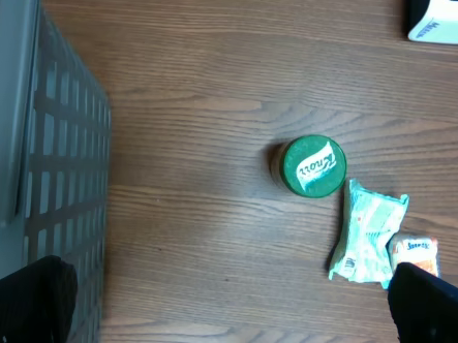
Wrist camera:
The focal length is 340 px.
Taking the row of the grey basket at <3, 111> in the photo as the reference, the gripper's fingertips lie below it.
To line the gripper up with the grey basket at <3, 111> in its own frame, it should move 3.9 inches to the left and 1.0 inches up.
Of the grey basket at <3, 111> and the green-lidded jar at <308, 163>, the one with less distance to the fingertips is the grey basket.
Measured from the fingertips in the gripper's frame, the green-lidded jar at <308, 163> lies 3.1 inches to the right, 3.2 inches down and 9.0 inches forward.
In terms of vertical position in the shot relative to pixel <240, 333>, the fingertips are further up.
